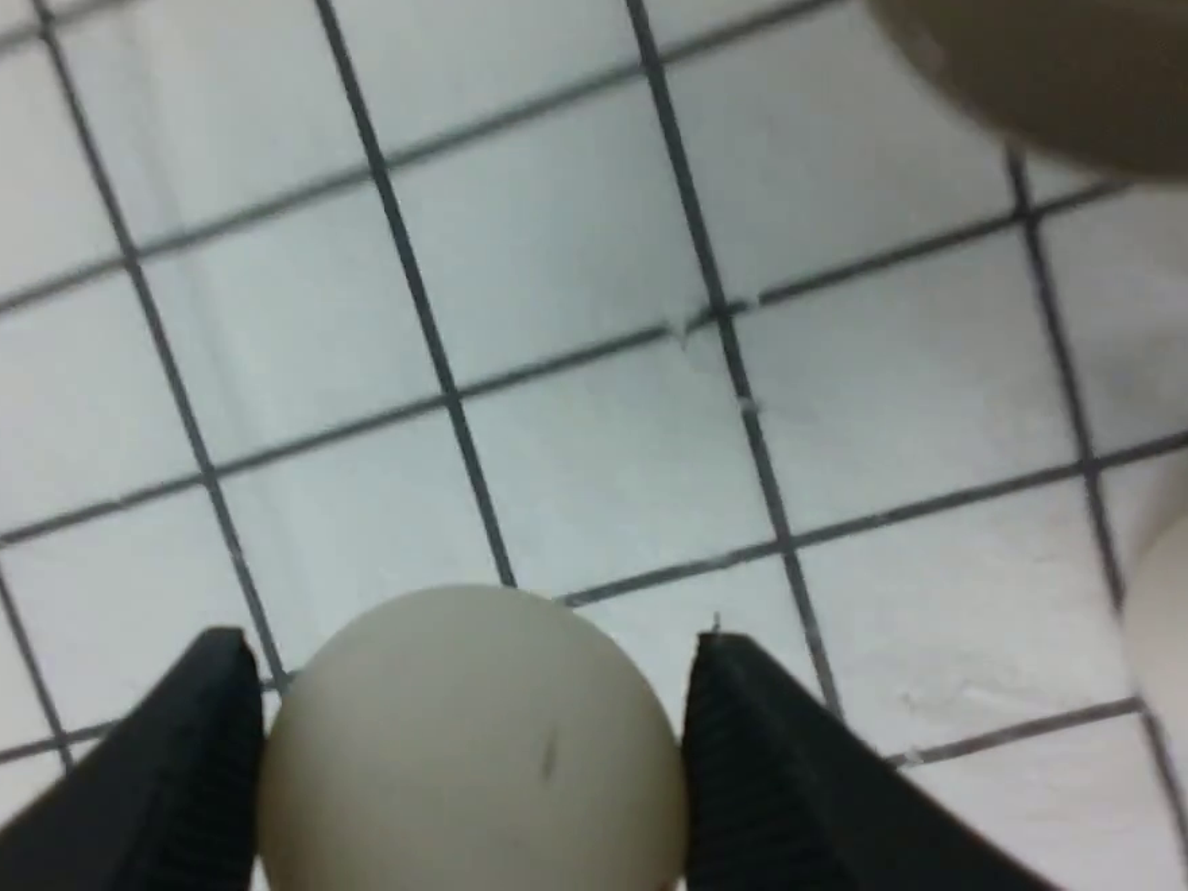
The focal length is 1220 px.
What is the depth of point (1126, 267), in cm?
17.0
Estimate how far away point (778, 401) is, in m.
0.182
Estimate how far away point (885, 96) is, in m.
0.173
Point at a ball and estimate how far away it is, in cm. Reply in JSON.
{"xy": [476, 760], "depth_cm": 9.9}
